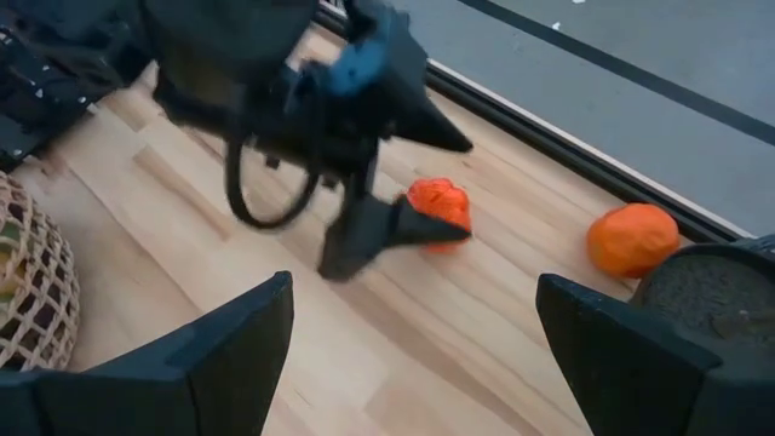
Lateral offset direction of the orange seen at (633, 237) relative to the TCP: left or right? Answer: Right
Lateral offset direction of the basket seen at (39, 284) relative to the TCP: left or right? Answer: Left
how far away is the basket seen at (39, 284) from the camera in this shot
(Unit: mm) No need to be exact. Don't use digits. Answer: Three hundred eighty-three millimetres
How far ahead, along the approach direction, is the orange seen at (633, 237) from the gripper fingers? (Unit: mm) No need to be exact. Don't use digits. Answer: Two hundred twenty-four millimetres
